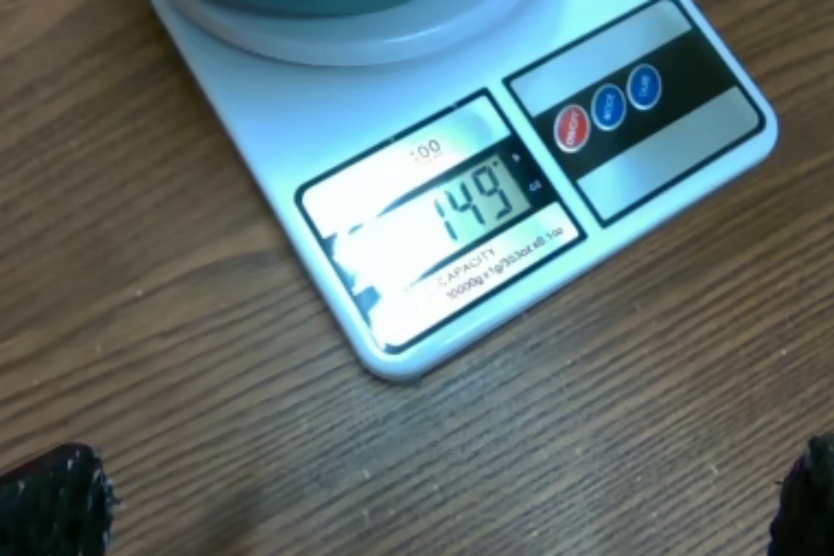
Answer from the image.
How much should the hand move in the plane perpendicular to the gripper's axis to point right at the white scale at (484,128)? Use a full sentence.
Answer:
Centering the claw on the white scale means moving it 0.4 inches right and 0.3 inches up.
How far does the hand need to go straight ahead to be even with the white scale? Use a full sentence.
Answer:
In the gripper's forward direction, the gap from the tips to the white scale measures 5.4 inches.
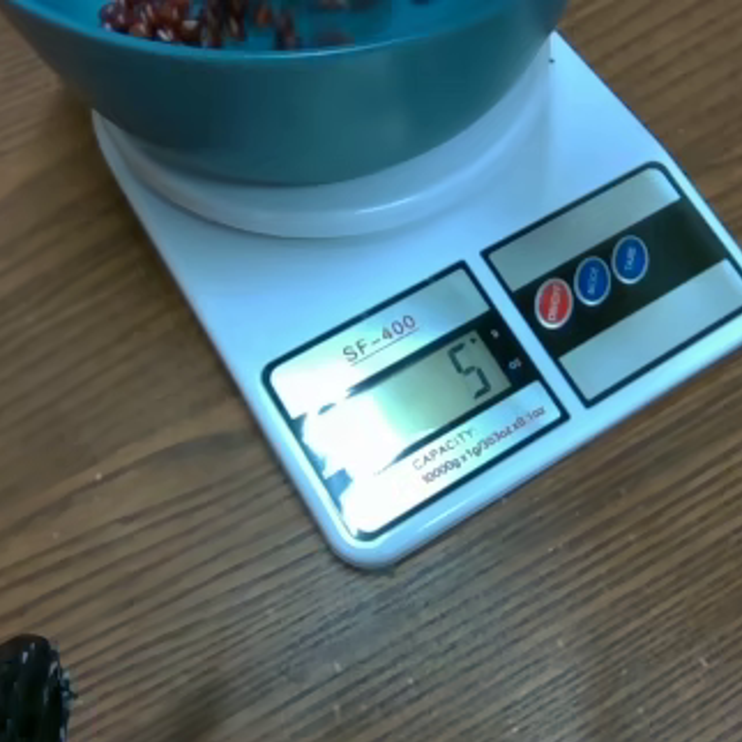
How much should the hand move in the plane perpendicular to the gripper's axis to point right at the white scale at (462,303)? Use a full sentence.
Answer:
Centering the claw on the white scale means moving it 0.4 inches right and 0.3 inches up.
How far does the hand need to go straight ahead to be even with the white scale? Use a full sentence.
Answer:
In the gripper's forward direction, the gap from the tips to the white scale measures 5.4 inches.
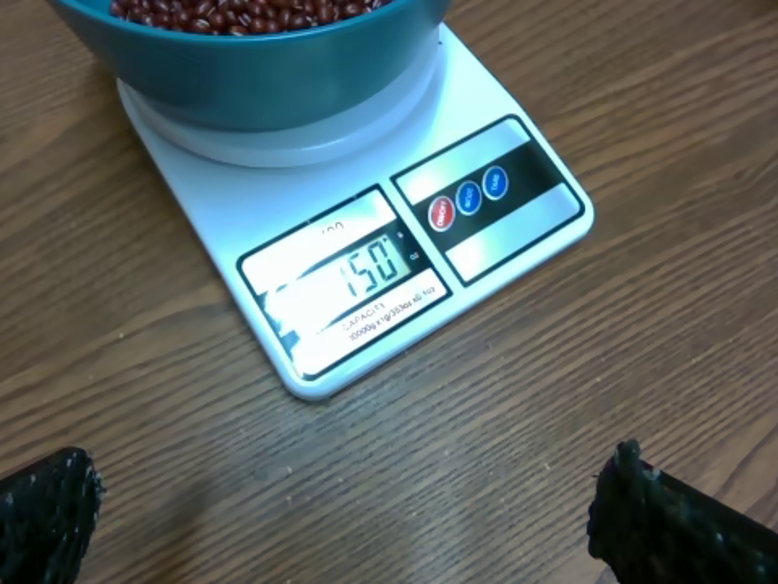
How much should the hand move in the plane perpendicular to the gripper's axis to point right at the white scale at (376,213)? Use a full sentence.
Answer:
Centering the claw on the white scale means moving it 0.4 inches right and 0.3 inches up.
How far does the hand need to go straight ahead to be even with the bowl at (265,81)? Use a full sentence.
Answer:
In the gripper's forward direction, the gap from the tips to the bowl measures 3.9 inches.
